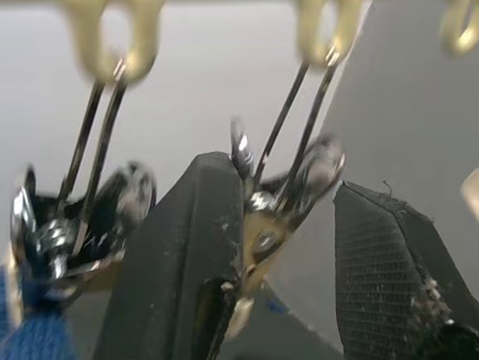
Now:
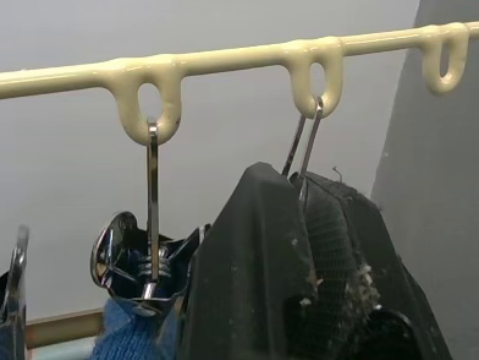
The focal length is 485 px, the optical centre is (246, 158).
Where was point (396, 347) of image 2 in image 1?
on the gripper
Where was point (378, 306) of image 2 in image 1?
on the gripper
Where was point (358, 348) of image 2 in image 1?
on the gripper
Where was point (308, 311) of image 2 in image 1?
on the gripper
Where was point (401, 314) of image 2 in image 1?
on the gripper
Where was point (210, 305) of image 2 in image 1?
on the gripper
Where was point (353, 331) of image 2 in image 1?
on the gripper
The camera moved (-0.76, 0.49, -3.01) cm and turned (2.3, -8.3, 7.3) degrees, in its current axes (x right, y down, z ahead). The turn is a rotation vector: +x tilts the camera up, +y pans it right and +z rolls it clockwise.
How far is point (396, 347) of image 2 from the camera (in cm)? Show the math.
Match in image 1: it moves with the camera, so can't triangulate
Estimated depth ≈ 6.2 cm
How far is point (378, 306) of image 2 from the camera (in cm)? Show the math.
Match in image 1: it moves with the camera, so can't triangulate
Estimated depth ≈ 6.3 cm
